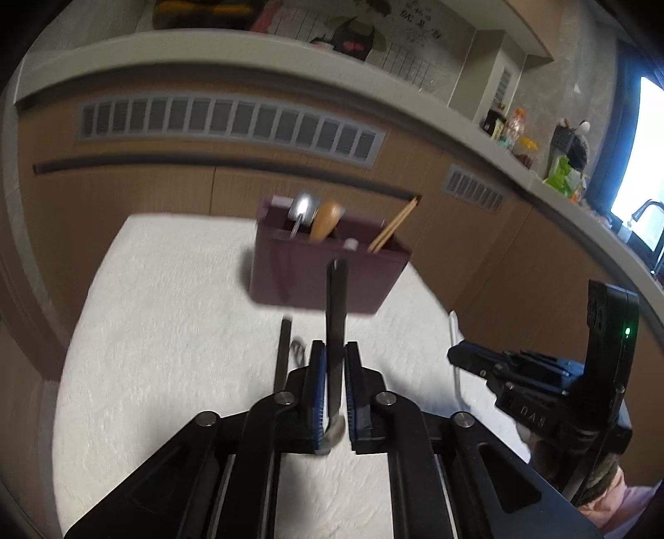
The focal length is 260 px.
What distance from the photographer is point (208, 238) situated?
0.371 meters

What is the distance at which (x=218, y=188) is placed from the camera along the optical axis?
1.305 feet

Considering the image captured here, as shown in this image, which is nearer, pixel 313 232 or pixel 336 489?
pixel 336 489

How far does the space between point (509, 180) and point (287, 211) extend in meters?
0.674

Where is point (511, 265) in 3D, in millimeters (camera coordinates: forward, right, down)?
(690, 586, -48)

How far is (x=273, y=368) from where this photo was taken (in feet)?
0.798

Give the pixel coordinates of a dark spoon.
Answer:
[335, 332]

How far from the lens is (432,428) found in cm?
6.5

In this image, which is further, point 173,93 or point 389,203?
point 389,203

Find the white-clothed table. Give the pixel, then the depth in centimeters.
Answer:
[166,332], 22.6 centimeters

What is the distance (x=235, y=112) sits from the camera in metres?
0.320

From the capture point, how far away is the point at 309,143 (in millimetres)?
396

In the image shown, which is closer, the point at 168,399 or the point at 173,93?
the point at 168,399

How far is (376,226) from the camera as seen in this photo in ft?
1.137

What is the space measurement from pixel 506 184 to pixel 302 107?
0.612 meters

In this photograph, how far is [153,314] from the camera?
0.767 feet

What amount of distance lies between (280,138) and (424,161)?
305 mm

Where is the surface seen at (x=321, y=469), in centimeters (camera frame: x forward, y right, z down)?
(17.5, -1.0, 16.3)

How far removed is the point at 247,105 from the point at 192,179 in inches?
6.22
